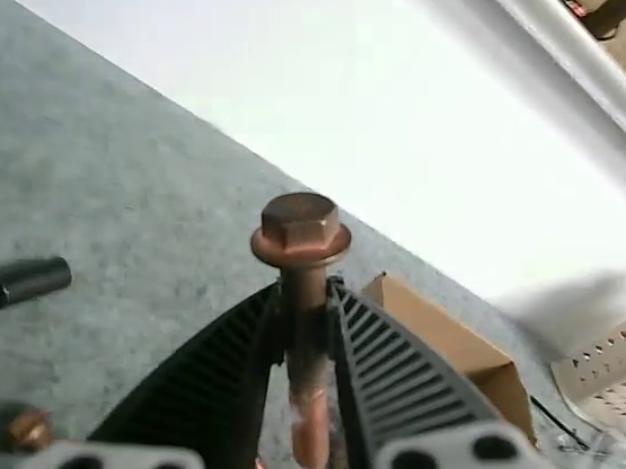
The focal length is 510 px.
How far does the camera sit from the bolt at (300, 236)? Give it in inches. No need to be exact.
4
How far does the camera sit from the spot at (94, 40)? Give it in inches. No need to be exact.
17
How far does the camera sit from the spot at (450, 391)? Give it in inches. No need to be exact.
3
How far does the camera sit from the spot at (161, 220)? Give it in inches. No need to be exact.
14
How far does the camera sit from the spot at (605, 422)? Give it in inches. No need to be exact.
22
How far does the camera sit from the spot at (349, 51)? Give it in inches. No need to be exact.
17
